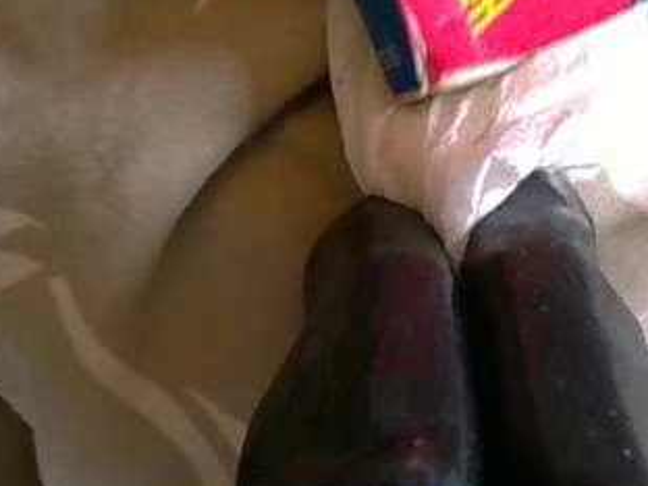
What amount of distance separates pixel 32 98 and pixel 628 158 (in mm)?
65

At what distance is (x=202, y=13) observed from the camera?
0.286 ft

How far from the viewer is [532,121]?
0.089m

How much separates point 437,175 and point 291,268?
0.019 m

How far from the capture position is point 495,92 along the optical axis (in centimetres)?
8.5

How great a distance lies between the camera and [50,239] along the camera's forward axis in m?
0.094

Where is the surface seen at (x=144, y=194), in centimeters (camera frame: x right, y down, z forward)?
(-1.9, -0.5, 9.1)

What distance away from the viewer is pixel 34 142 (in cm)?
9.2

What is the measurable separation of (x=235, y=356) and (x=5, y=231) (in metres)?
0.028

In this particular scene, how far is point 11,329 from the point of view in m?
0.102

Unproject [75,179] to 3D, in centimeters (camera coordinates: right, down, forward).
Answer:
(-2.6, -0.6, 9.1)

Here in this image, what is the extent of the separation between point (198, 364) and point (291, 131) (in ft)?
0.098

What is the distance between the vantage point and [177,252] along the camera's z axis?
0.317ft

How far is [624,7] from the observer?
85mm

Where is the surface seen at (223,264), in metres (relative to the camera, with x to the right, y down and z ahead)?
(-0.011, 0.003, 0.095)

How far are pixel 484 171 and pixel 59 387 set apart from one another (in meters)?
0.057

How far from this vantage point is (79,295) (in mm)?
96

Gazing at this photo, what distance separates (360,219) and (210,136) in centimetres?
1.8
